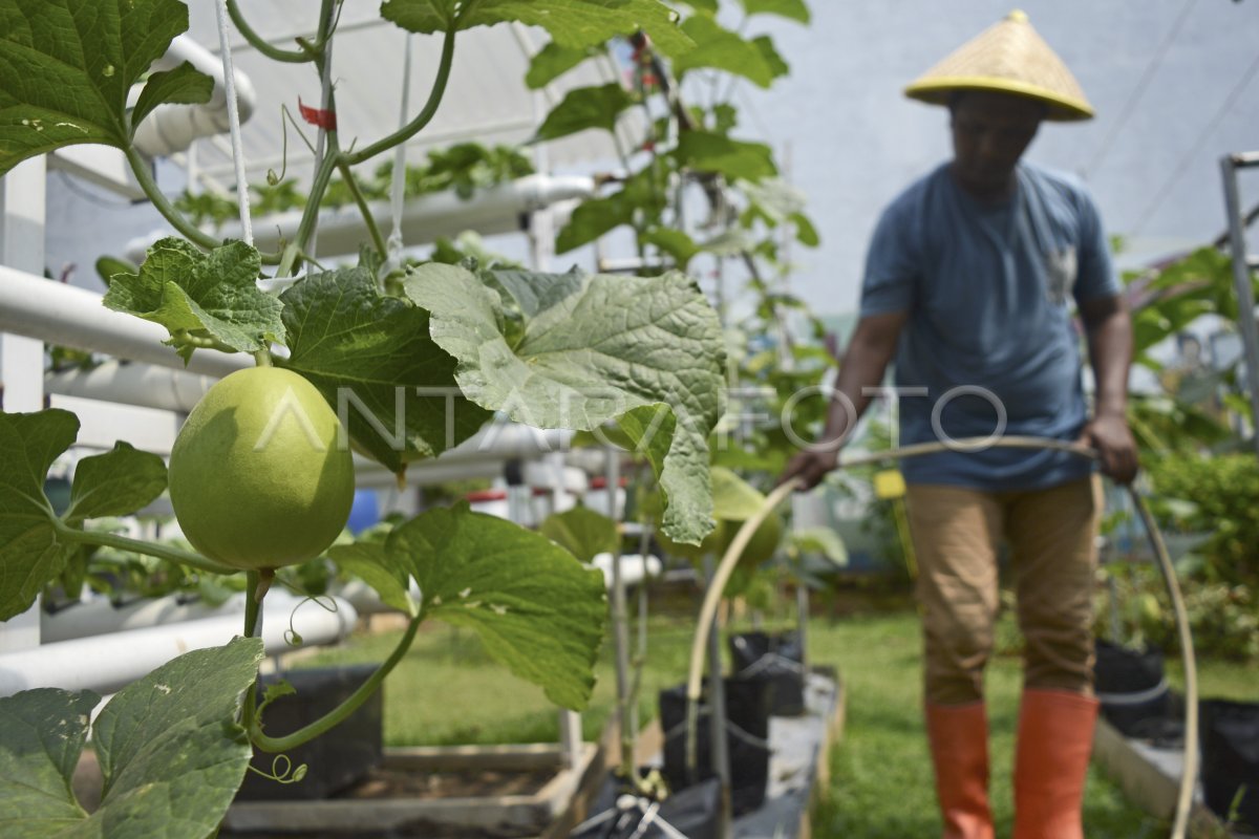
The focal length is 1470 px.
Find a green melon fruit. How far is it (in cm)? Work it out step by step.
Pixel: (260, 471)
Endpoints: (258, 566), (263, 367)
Apparent size = √((263 − 258)² + (566 − 367)²) = 199 px
Physical size ≈ 16.5 cm
Distance = focal length × physical size ÷ apparent size = 1470 × 16.5 ÷ 199 = 121.9 cm
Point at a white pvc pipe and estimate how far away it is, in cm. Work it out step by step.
Pixel: (423, 215)
Endpoints: (128, 253), (593, 193)
Apparent size = √((593 − 128)² + (253 − 193)²) = 469 px
Physical size ≈ 82.9 cm
Distance = focal length × physical size ÷ apparent size = 1470 × 82.9 ÷ 469 = 259.8 cm
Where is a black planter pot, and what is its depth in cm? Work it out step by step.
Pixel: (328, 746)
Endpoints: (271, 800), (374, 664)
Apparent size = √((374 − 271)² + (800 − 664)²) = 171 px
Physical size ≈ 30.2 cm
Distance = focal length × physical size ÷ apparent size = 1470 × 30.2 ÷ 171 = 259.6 cm
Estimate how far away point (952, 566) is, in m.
2.487
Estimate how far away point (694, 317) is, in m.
1.398
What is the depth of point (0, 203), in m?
1.494
